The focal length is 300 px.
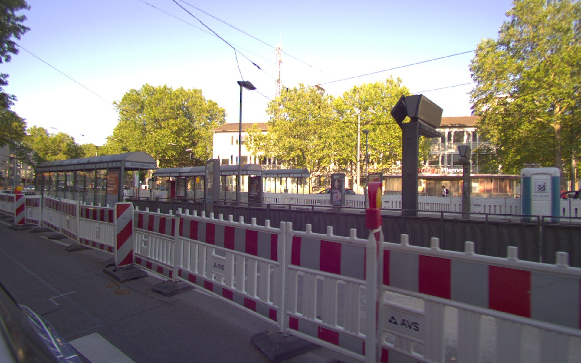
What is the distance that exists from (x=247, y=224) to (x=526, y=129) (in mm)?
29107

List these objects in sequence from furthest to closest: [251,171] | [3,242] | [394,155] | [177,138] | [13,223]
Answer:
[177,138] > [394,155] > [251,171] > [13,223] > [3,242]

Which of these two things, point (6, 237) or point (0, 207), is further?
point (0, 207)

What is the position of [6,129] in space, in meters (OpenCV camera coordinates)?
(-52.80, -9.38, 57.01)

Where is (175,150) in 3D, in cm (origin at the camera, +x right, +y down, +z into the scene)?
(-2169, -567, 5922)

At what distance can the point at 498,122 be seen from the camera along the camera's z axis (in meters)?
29.1

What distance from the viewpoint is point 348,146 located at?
4352 centimetres

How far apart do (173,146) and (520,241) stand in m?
58.7

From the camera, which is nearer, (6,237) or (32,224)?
(6,237)

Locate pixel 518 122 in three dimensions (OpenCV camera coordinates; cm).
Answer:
(2080, -502, 2702)

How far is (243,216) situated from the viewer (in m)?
8.77

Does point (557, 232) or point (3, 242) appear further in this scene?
point (557, 232)

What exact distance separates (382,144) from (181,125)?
40.1 m

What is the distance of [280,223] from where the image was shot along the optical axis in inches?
310

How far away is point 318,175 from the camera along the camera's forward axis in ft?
179

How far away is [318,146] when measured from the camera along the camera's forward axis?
4570 cm

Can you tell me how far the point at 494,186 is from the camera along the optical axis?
2983 centimetres

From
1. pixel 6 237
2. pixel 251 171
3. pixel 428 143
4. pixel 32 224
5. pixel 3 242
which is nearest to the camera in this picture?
pixel 3 242

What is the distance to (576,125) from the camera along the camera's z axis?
2818 cm

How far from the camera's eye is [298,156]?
155 feet

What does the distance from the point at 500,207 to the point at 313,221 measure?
11201 mm

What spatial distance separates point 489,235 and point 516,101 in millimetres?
26747

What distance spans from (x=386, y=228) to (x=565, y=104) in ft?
106
